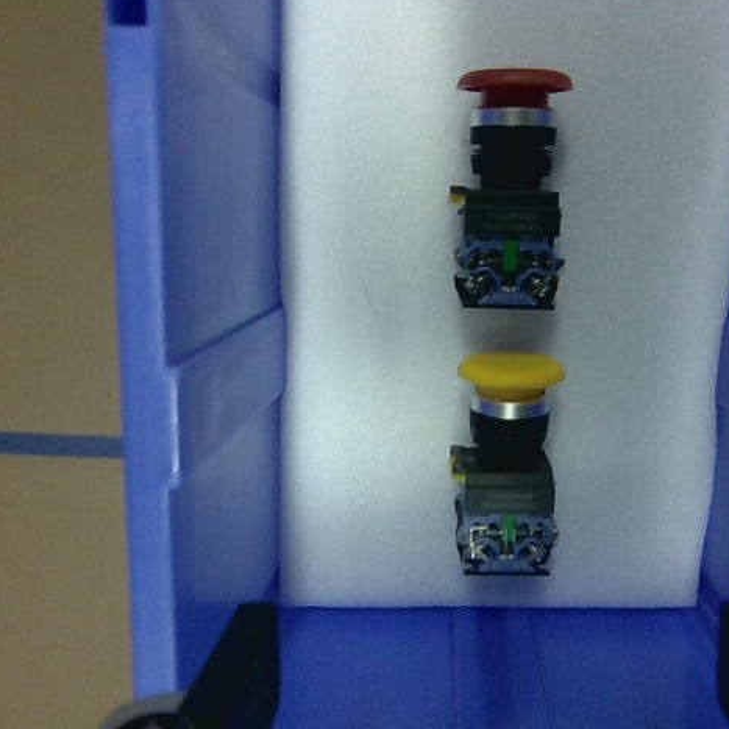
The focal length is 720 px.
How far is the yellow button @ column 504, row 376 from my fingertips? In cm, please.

Roughly 10.5 centimetres

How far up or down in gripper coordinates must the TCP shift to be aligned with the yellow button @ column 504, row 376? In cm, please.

Up 4.0 centimetres

